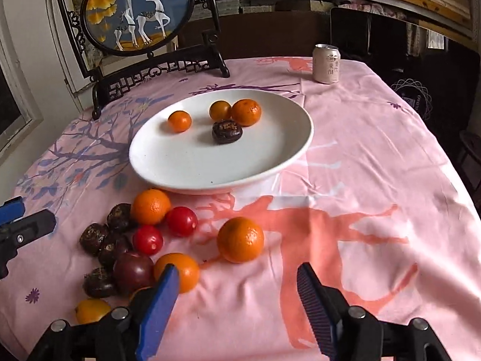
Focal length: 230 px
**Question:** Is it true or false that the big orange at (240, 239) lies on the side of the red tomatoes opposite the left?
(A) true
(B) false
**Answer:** A

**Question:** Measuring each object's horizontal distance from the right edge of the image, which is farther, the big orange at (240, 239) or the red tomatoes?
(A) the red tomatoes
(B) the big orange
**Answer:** A

